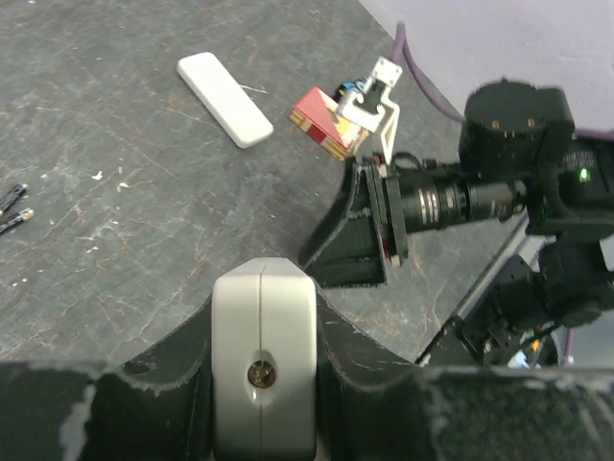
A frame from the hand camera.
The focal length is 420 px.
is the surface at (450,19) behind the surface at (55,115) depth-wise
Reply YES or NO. YES
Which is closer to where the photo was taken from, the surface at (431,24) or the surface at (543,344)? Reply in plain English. The closer one is the surface at (543,344).
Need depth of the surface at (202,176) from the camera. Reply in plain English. Its depth is about 44.2 cm.
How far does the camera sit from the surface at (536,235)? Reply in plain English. That's 35.6 cm.
